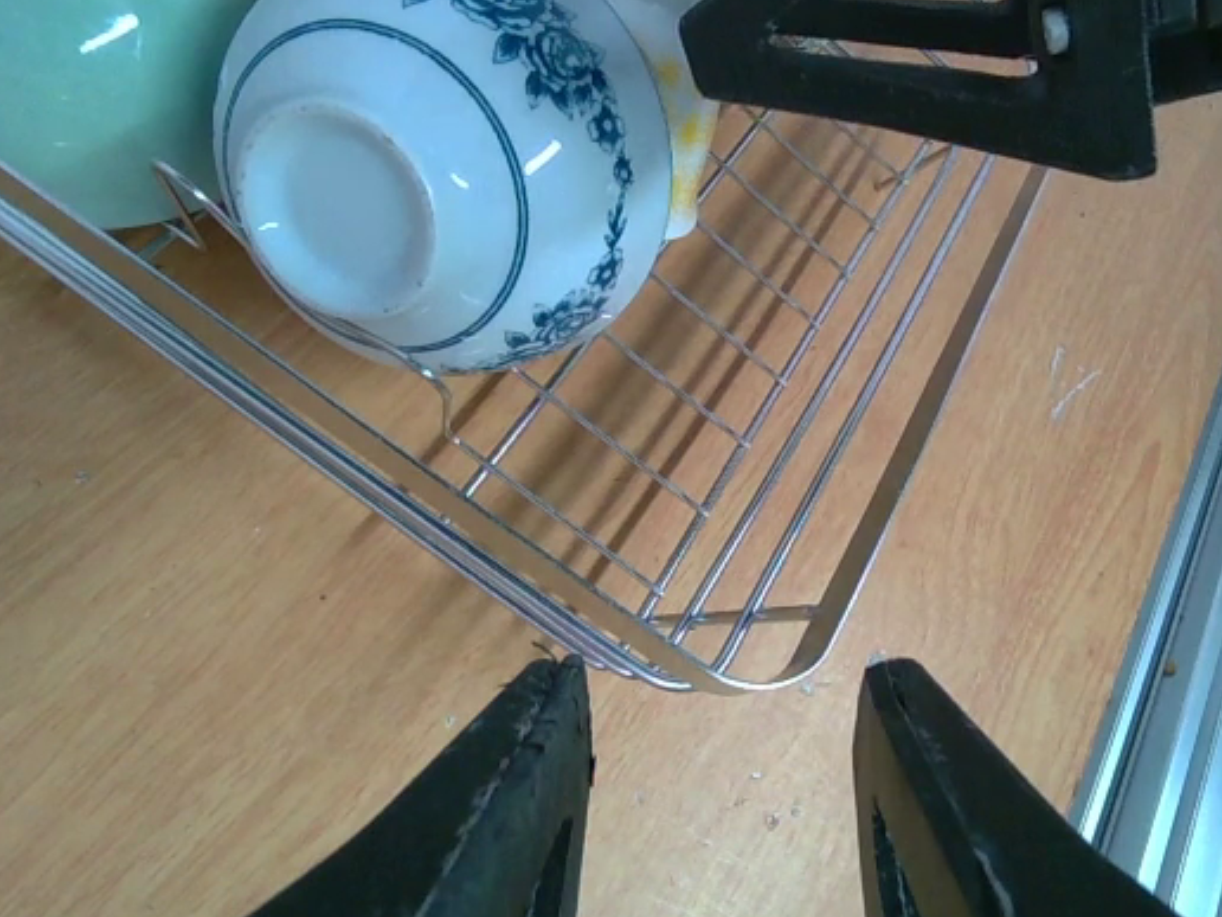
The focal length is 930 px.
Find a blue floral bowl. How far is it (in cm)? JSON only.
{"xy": [444, 150], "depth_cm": 19.0}
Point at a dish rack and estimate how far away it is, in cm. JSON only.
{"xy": [647, 489], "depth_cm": 31.8}
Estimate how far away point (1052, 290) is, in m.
0.449
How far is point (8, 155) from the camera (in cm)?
21.8
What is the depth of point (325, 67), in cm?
19.1
